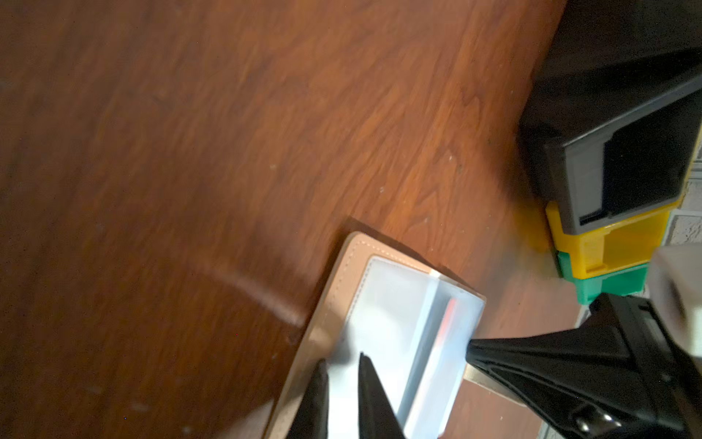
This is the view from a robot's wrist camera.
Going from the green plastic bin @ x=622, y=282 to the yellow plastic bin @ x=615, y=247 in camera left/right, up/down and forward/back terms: 3 inches left, 2 inches up and 2 inches back.
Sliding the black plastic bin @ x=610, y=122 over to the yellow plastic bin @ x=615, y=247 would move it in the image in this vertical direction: down.
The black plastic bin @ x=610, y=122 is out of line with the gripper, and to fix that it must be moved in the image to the left.
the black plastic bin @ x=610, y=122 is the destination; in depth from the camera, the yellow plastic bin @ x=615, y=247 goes closer
